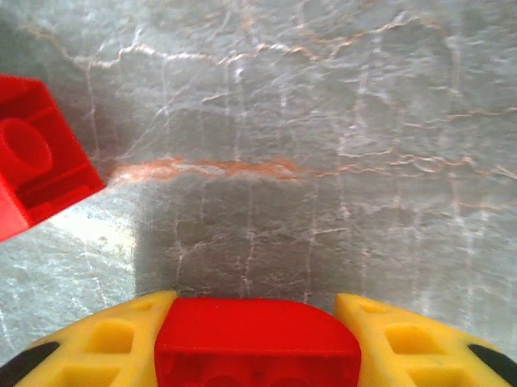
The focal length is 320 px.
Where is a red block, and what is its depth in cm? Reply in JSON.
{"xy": [214, 343], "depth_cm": 6.8}
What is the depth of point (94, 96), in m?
0.082
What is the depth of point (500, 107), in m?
0.088
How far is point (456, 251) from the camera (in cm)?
9.8
